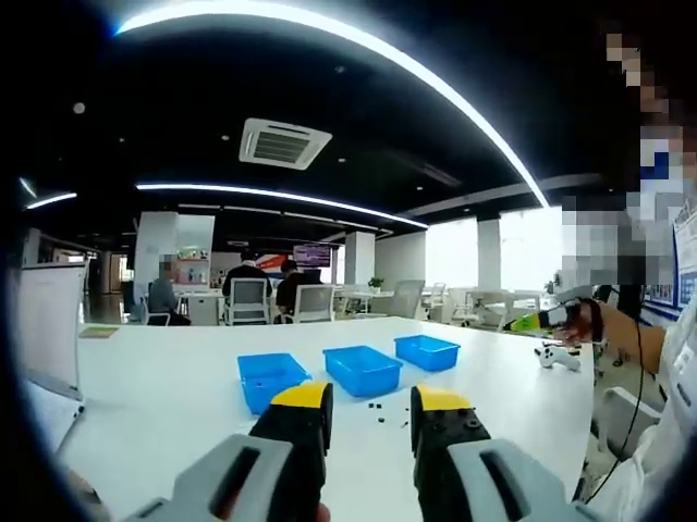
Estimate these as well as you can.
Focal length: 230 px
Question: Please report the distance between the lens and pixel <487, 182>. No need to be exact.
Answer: 337 cm

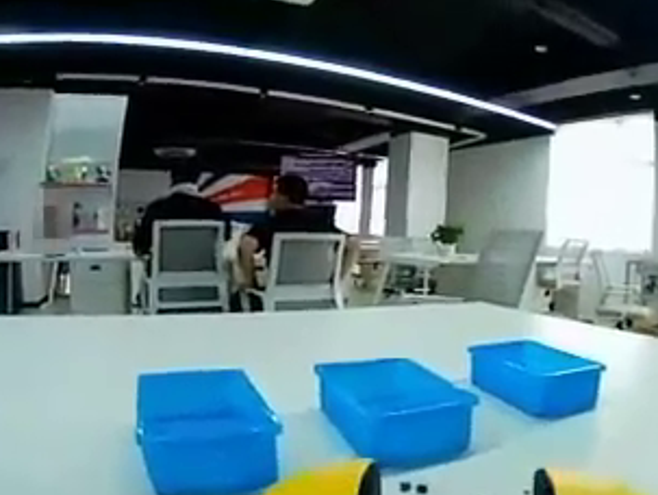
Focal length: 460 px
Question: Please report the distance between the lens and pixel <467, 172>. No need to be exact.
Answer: 533 cm

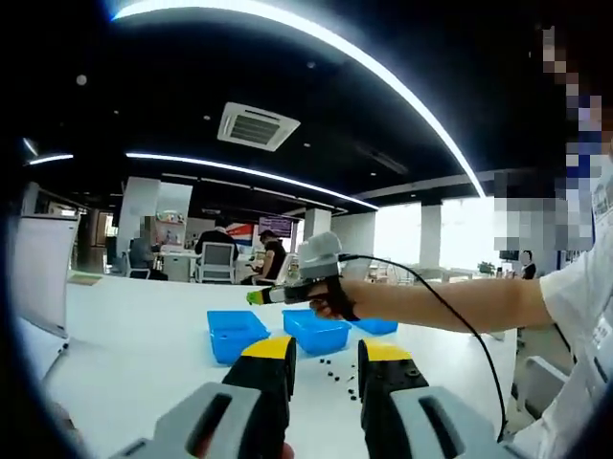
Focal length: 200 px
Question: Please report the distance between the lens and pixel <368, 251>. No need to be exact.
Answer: 503 cm

